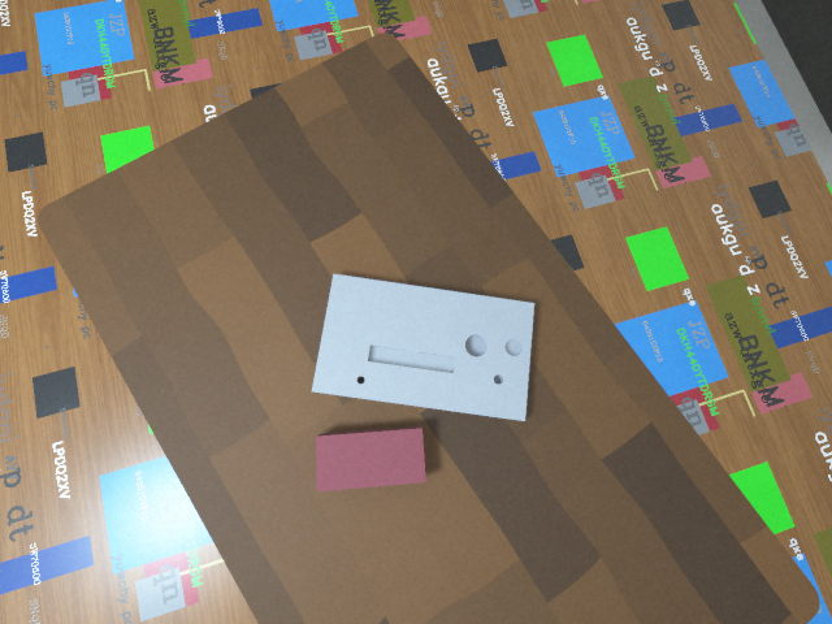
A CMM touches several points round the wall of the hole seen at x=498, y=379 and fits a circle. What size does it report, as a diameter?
About 0.6 cm.

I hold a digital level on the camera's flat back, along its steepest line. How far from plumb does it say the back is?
About 78°.

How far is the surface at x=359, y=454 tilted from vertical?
About 90°.

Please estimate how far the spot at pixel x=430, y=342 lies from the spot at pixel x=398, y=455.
About 7.2 cm.

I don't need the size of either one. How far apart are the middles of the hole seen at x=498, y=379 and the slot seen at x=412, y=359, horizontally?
About 5.7 cm.

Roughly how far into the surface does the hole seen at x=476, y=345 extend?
About 0.7 cm.

